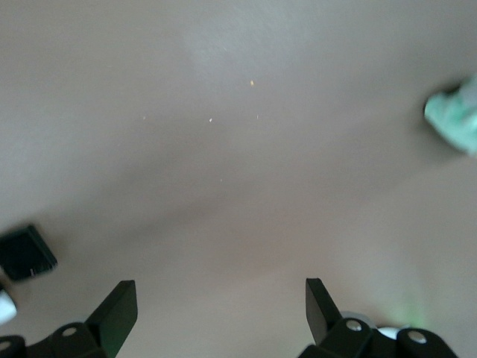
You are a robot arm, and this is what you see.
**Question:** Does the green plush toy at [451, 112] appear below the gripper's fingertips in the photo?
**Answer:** No

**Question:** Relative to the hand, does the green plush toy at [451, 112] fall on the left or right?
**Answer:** Right

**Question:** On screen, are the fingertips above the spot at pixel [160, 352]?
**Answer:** Yes

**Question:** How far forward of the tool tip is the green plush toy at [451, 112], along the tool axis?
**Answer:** 27.7 cm

